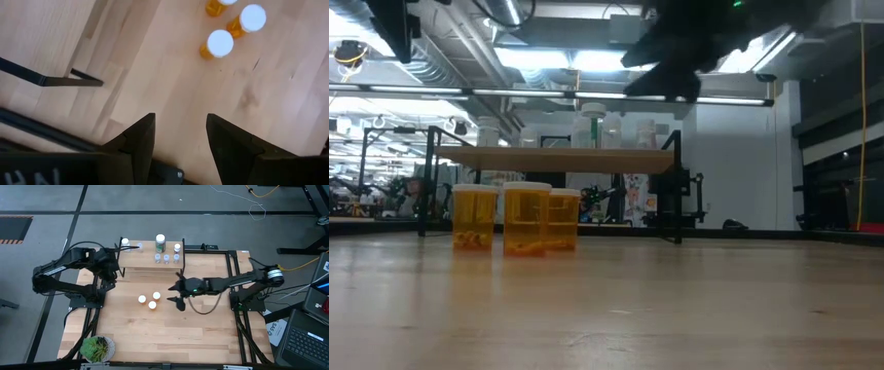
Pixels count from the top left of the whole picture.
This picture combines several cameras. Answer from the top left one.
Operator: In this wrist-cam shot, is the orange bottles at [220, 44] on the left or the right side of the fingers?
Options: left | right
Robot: right
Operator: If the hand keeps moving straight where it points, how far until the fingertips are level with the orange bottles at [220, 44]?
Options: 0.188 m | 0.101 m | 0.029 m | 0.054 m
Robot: 0.188 m
